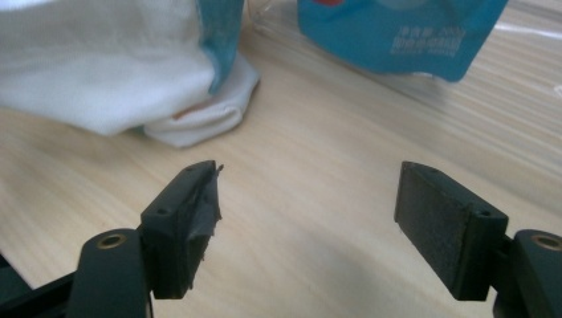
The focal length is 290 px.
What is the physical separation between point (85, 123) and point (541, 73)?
277 millimetres

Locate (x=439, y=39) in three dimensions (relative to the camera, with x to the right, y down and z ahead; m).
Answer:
(0.086, -0.065, 0.155)

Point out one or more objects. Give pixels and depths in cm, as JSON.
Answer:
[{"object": "pouch", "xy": [398, 33], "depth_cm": 16.1}]

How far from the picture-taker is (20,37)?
0.384ft

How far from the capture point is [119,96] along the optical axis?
13.9 cm

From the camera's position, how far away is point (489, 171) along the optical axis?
0.155 meters

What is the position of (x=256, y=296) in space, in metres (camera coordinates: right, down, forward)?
(-0.011, 0.062, 0.130)

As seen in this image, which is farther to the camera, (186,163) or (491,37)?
(491,37)

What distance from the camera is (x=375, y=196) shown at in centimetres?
15.1

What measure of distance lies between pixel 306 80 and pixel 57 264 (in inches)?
6.88

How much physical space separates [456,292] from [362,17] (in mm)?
149

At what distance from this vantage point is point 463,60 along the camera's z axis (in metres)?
0.158

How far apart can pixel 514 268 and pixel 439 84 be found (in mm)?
157

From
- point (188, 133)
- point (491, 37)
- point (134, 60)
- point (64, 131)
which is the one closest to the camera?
point (134, 60)

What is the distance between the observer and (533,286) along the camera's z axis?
0.053 metres

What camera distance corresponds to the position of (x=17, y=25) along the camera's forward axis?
0.112 m

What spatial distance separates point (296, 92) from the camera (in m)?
0.191

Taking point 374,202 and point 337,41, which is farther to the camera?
point 337,41
